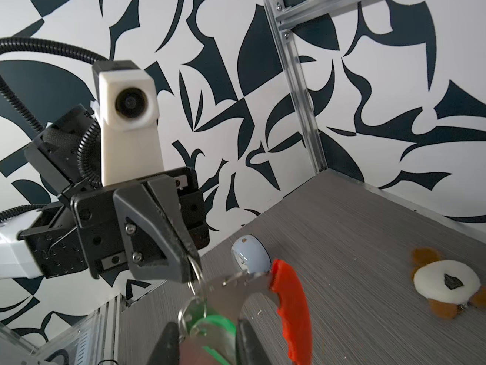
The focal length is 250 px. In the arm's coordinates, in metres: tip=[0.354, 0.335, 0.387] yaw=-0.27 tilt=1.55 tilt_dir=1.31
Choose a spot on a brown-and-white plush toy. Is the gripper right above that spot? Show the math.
Brown-and-white plush toy: at (445, 280)
Going straight down, the gripper lands: below the image
Error right in the image ~ 0.236 m
Error up in the image ~ 0.199 m
Image right, in the arm's axes = (cos(yaw), sin(yaw)) = (cos(-0.27), sin(-0.27)) = (0.964, -0.267)
Image up, in the arm's axes = (-sin(yaw), cos(yaw)) = (0.267, 0.964)
Move = error right * image right + error up * image up = 0.236 * (0.964, -0.267) + 0.199 * (0.267, 0.964) = (0.281, 0.129) m
New position = tip + move = (0.354, 0.335) + (0.281, 0.129) = (0.635, 0.464) m
Length of the move = sqrt(0.281**2 + 0.129**2) = 0.309 m
Lined up (within 0.02 m)? 0.309 >= 0.02, so no
